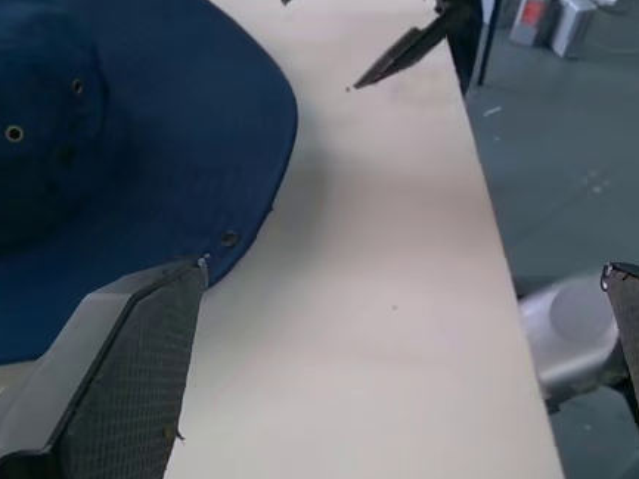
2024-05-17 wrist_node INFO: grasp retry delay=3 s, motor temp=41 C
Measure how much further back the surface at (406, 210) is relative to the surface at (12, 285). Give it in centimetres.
6.6
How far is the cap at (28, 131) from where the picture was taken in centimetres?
28.7
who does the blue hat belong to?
can't tell from the photo
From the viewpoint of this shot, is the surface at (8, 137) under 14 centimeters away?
No.
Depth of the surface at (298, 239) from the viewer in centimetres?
33.3
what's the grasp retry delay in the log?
the log gives a grasp retry delay of 3 s.
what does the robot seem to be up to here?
it looks like the gripper is being moved around near something on the table, maybe to pick it up.
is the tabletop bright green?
no, it's whitish
